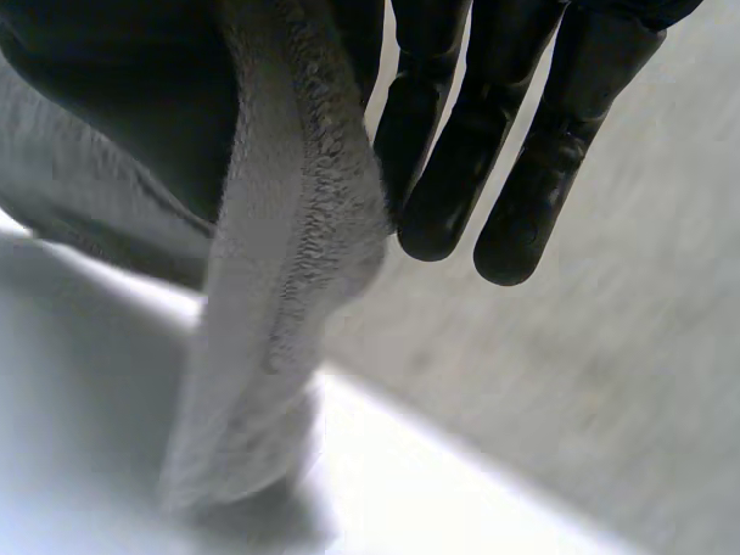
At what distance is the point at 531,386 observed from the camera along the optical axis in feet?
1.73

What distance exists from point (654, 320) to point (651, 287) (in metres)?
0.04

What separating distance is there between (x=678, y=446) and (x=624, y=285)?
174mm

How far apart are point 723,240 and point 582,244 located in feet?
0.44

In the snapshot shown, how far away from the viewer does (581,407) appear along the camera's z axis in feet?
1.72

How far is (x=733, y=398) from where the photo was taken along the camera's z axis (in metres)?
0.48

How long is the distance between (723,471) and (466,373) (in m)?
0.27

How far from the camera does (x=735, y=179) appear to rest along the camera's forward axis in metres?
0.46

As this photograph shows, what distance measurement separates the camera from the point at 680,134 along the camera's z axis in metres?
0.46

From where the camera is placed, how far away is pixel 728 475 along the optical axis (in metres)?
0.48

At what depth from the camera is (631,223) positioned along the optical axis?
1.586 ft

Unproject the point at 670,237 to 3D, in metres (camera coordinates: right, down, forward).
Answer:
(0.300, -0.040, 0.481)

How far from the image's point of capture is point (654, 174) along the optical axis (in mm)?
473

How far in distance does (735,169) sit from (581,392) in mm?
265

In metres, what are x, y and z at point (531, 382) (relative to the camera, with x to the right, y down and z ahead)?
(0.175, 0.115, 0.525)

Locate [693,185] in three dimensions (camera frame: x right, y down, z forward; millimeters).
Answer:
(315, -90, 470)

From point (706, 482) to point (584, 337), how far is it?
0.601ft

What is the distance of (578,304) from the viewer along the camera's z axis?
504mm
